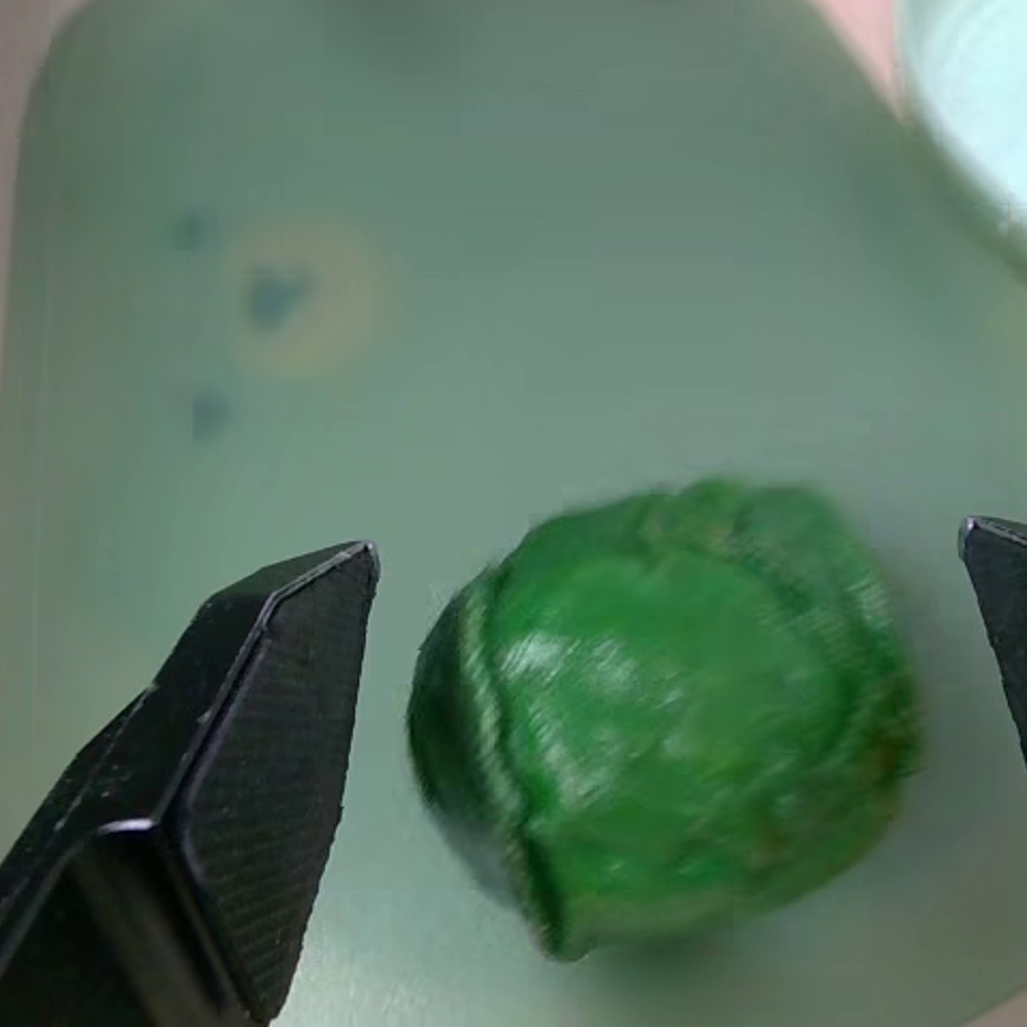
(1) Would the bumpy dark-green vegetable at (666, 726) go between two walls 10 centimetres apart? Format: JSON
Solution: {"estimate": true}
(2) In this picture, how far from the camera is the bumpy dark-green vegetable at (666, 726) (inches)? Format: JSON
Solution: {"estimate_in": 3.8}
